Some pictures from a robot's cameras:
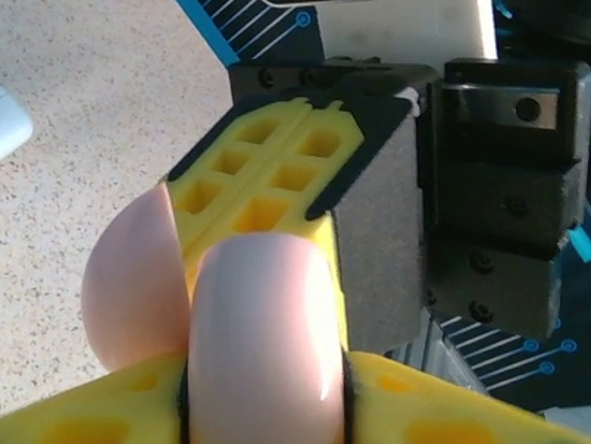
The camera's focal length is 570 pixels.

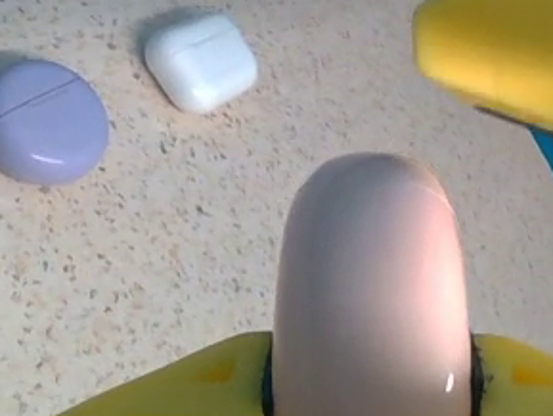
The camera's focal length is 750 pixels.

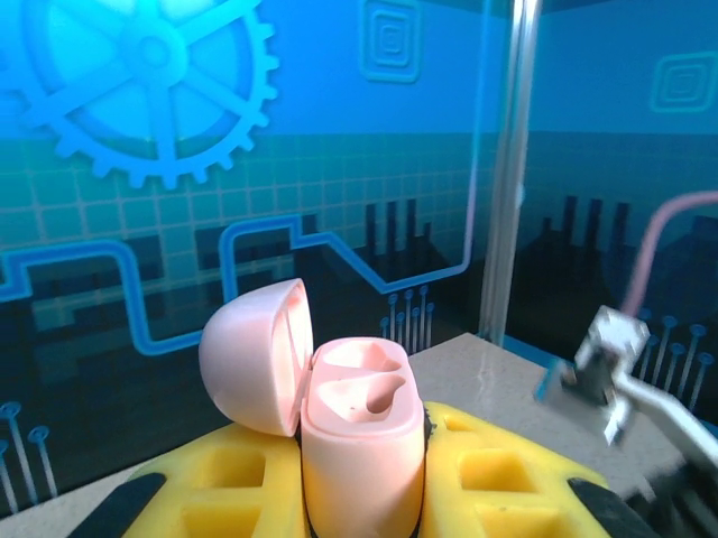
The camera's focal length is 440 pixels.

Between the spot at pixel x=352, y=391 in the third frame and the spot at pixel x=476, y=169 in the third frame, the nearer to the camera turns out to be the spot at pixel x=352, y=391 in the third frame.
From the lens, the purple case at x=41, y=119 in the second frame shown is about 27.8 cm away.
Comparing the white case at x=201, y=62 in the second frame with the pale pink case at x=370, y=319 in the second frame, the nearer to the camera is the pale pink case.
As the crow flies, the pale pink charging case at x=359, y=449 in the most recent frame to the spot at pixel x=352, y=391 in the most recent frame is 1.6 cm.
